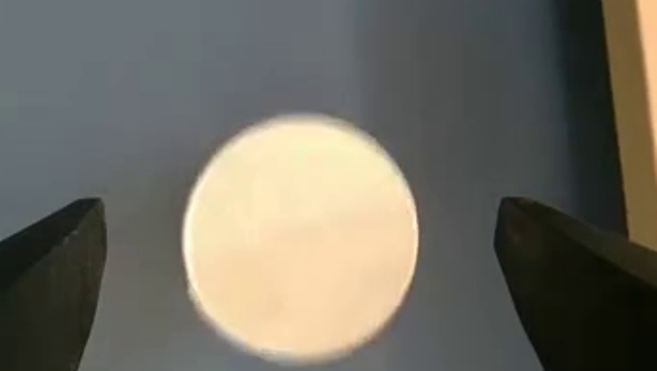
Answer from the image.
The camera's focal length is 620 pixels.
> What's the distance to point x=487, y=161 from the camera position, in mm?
197 millimetres.
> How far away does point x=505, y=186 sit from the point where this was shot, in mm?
199 millimetres.
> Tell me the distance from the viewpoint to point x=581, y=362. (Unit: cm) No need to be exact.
9 centimetres.
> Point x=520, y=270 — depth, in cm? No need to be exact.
11 centimetres.
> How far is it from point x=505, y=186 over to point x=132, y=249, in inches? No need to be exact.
4 inches.
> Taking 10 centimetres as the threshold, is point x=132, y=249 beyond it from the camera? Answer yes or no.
Yes.
